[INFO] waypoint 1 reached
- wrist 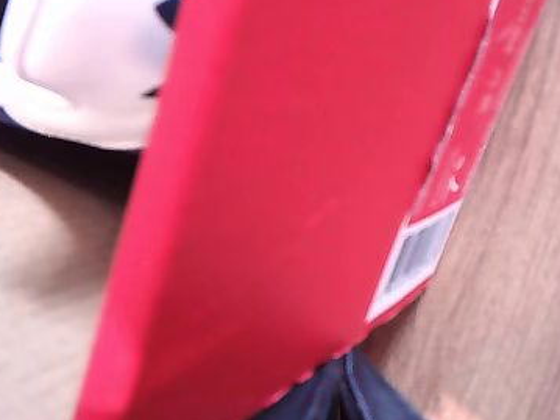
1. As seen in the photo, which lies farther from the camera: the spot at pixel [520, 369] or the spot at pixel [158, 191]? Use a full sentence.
Of the spot at pixel [520, 369] and the spot at pixel [158, 191], the more remote from the camera is the spot at pixel [520, 369].
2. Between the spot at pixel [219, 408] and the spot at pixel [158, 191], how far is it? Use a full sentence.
The distance separating the spot at pixel [158, 191] and the spot at pixel [219, 408] is roughly 1.4 inches.
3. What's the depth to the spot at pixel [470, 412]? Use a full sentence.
The distance from the camera to the spot at pixel [470, 412] is 6.9 inches.
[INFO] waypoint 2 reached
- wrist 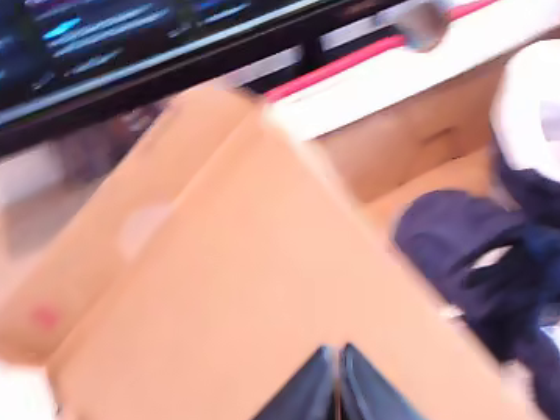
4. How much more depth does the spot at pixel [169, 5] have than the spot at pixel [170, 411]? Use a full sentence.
Behind the spot at pixel [170, 411], at a greater camera distance, sits the spot at pixel [169, 5], by 2.9 inches.
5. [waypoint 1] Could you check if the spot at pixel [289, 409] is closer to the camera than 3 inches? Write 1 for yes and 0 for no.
0
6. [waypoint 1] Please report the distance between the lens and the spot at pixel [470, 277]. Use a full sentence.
The estimated depth of the spot at pixel [470, 277] from the camera is 6.8 inches.
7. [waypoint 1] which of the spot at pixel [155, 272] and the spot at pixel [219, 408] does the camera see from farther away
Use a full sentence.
From the camera's viewpoint, the farther of the spot at pixel [155, 272] and the spot at pixel [219, 408] is the spot at pixel [219, 408].
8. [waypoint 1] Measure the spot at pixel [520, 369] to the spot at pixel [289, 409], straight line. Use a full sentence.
As the crow flies, the spot at pixel [520, 369] to the spot at pixel [289, 409] is 3.4 inches.
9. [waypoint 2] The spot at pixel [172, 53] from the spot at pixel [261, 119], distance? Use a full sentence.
The segment joining the spot at pixel [172, 53] and the spot at pixel [261, 119] has a length of 3.3 inches.
